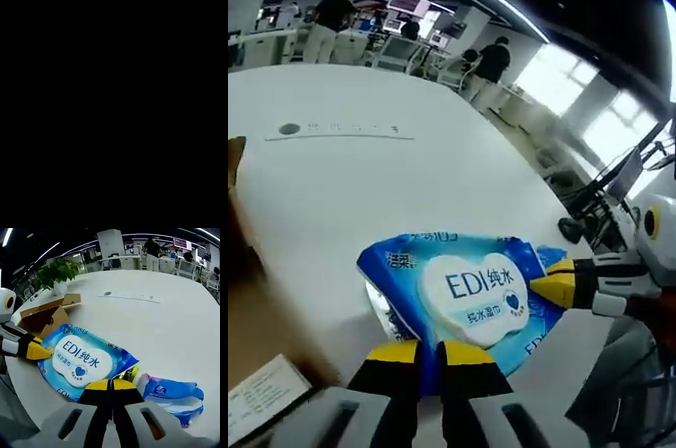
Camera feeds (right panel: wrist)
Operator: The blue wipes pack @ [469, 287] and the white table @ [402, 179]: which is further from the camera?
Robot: the white table
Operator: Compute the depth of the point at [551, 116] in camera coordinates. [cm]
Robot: 351.2 cm
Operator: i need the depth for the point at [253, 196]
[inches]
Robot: 6.9 in
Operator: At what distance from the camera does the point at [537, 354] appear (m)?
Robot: 0.239 m
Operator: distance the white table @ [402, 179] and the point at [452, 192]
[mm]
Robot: 86 mm
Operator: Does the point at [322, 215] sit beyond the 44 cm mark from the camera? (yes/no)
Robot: no
